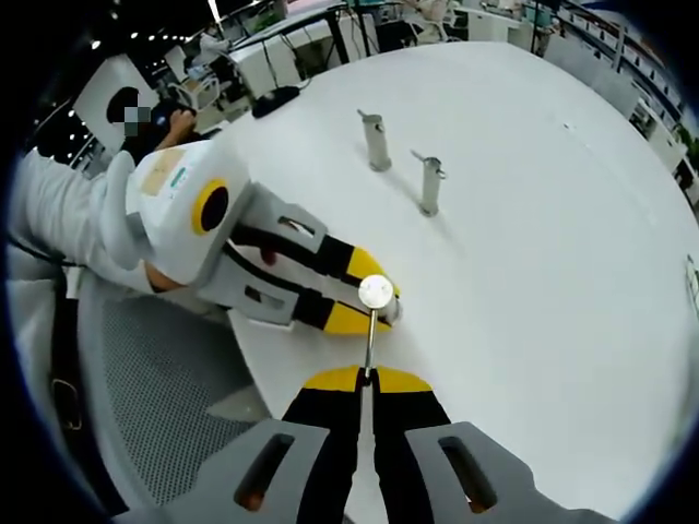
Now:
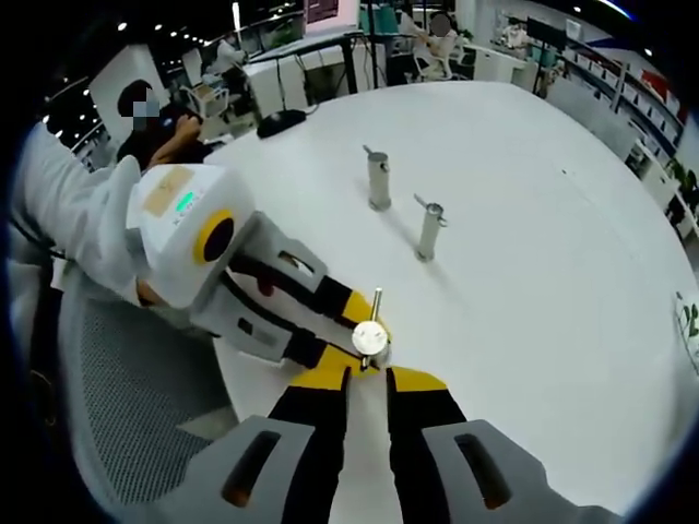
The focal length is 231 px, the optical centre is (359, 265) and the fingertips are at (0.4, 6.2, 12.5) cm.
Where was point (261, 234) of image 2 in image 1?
[259, 203]
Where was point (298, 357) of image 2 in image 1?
[307, 318]
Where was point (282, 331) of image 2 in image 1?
[288, 293]
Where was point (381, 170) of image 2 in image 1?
[377, 131]
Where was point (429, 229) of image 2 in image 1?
[430, 184]
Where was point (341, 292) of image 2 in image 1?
[343, 249]
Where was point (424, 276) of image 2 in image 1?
[428, 229]
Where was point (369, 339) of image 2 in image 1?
[376, 292]
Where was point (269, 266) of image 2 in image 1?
[269, 233]
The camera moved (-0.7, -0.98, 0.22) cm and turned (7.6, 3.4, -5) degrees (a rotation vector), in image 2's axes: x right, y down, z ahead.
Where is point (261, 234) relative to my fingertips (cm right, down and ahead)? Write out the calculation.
Same point in image 1: (259, 203)
Lens distortion: too large to triangulate
Depth by eye ≈ 13.9 cm
Right of the camera ≈ -6.4 cm
Down from the camera ≈ -2.0 cm
Offset = (right, down, depth) - fingertips = (-6.4, -2.0, 13.9) - (0.4, 6.2, 12.5) = (-6.8, -8.2, 1.4) cm
Is that point where the fingertips would close? no
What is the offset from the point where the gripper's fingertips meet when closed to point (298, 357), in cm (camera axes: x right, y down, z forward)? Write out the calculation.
Same point in image 1: (307, 318)
Lens distortion: too large to triangulate
Depth by eye ≈ 13.1 cm
Right of the camera ≈ -3.8 cm
Down from the camera ≈ 5.7 cm
Offset = (right, down, depth) - fingertips = (-3.8, 5.7, 13.1) - (0.4, 6.2, 12.5) = (-4.2, -0.5, 0.6) cm
Is that point where the fingertips would close? maybe
